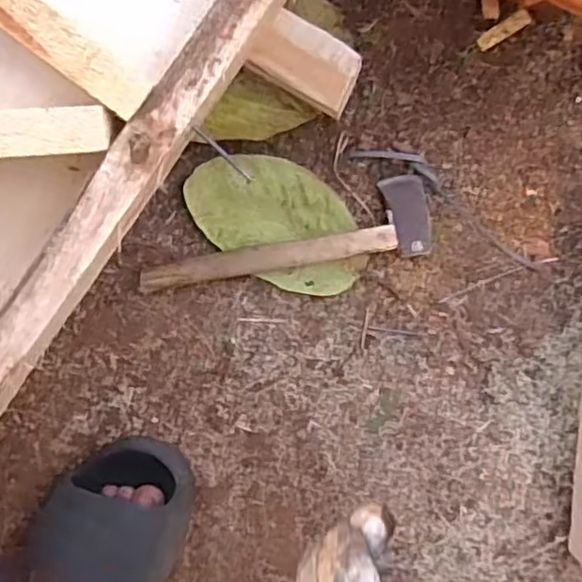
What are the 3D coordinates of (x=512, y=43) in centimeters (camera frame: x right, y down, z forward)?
(20.8, -23.2, 58.8)

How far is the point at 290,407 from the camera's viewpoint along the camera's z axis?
62.7 cm

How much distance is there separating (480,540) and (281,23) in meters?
0.521

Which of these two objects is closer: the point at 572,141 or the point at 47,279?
the point at 47,279

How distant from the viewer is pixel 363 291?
613 mm

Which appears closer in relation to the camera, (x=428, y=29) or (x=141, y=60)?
(x=141, y=60)

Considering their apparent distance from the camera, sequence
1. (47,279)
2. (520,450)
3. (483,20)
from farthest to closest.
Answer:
(520,450)
(483,20)
(47,279)

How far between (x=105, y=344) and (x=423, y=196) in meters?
0.324

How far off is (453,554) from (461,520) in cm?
3.5

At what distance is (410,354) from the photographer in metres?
0.626

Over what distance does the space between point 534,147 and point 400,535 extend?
1.307ft

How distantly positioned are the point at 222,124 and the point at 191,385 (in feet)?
0.793

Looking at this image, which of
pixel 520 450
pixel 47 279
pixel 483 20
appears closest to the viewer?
pixel 47 279

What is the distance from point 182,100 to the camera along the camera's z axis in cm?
48.3

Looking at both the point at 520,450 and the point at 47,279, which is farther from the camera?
the point at 520,450

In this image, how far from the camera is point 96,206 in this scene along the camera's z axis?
49.0cm

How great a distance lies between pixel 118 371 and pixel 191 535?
0.172 metres

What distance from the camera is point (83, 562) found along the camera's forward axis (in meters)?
0.611

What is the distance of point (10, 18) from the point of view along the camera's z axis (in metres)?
0.463

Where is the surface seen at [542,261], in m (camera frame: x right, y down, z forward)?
(0.241, -0.028, 0.614)

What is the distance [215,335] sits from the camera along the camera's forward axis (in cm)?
60.9

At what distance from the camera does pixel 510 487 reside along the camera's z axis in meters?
0.643

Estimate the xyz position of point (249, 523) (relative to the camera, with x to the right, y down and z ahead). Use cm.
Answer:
(-3.9, 22.2, 64.2)
